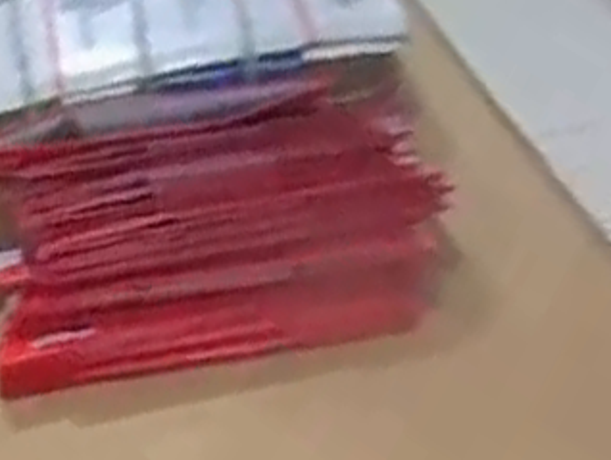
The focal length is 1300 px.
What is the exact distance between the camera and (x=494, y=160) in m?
1.20

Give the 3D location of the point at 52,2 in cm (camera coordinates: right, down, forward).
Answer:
(-26.0, -23.4, 133.1)

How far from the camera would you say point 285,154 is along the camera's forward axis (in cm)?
110.4

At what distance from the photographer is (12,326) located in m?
1.04

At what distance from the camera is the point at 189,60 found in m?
1.23

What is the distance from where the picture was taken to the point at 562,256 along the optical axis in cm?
107.1

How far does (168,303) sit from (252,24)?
360 millimetres

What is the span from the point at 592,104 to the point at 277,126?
547 mm

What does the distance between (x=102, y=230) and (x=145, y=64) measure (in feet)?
0.75

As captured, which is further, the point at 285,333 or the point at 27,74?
the point at 27,74

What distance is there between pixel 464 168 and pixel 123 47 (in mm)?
343

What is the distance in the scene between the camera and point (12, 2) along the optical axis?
1.34 metres

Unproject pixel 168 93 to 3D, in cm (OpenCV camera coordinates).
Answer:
(-12.6, -12.5, 119.4)

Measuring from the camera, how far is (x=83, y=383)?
1040mm

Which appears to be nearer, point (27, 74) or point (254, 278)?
point (254, 278)

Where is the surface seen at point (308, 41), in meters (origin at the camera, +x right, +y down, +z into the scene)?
(0.002, -0.181, 1.268)

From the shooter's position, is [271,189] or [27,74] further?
[27,74]

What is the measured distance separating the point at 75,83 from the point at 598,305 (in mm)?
526

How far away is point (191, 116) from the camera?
1158 millimetres

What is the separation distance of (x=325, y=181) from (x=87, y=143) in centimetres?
21.6

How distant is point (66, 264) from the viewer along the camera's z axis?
1.04 metres
